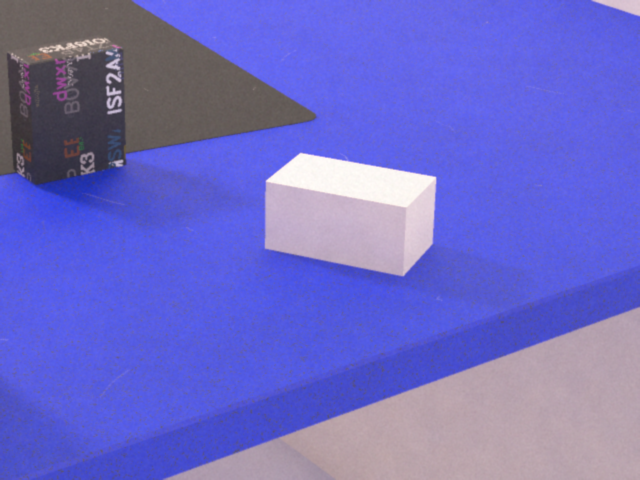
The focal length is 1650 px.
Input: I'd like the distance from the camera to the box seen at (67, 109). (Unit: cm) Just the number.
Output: 106.1
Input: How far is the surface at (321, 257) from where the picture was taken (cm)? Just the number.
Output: 97.5
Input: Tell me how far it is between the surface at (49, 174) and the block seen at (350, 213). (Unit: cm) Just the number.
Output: 22.6
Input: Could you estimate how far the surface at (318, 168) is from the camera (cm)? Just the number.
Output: 99.1
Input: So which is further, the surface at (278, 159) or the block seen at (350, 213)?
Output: surface at (278, 159)
